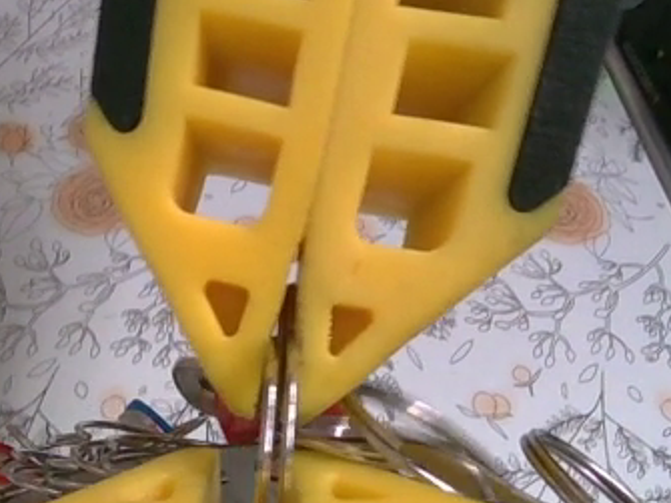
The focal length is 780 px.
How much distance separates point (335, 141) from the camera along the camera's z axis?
0.081 metres

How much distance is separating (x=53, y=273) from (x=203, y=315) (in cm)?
23.7

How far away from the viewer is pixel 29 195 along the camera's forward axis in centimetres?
32.2

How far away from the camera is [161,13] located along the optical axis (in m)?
0.077

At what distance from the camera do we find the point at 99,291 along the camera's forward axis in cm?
29.9

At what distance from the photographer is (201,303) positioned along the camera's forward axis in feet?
0.279

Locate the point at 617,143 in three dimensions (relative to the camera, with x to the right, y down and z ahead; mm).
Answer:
(134, -53, 389)

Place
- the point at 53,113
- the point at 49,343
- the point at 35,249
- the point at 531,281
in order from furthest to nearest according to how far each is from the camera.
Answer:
1. the point at 53,113
2. the point at 531,281
3. the point at 35,249
4. the point at 49,343

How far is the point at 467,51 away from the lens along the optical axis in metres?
0.080

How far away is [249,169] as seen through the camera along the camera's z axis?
0.301 feet

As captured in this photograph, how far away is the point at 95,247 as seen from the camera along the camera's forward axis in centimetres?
31.1

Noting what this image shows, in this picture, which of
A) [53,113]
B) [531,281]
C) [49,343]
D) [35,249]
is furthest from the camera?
[53,113]

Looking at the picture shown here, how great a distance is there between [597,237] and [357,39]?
0.293 metres

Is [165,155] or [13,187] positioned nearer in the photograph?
[165,155]

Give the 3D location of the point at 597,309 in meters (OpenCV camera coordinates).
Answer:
(0.104, 0.023, 0.327)

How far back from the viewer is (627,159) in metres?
0.383

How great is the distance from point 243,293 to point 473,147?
2.9 cm

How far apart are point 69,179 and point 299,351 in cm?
27.1

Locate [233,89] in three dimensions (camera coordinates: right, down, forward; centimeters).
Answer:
(-1.2, -1.9, 9.2)

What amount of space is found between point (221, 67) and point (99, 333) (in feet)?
0.724

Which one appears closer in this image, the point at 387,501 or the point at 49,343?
the point at 387,501

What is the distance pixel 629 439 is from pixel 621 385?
22mm

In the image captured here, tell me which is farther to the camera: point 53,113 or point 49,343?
point 53,113
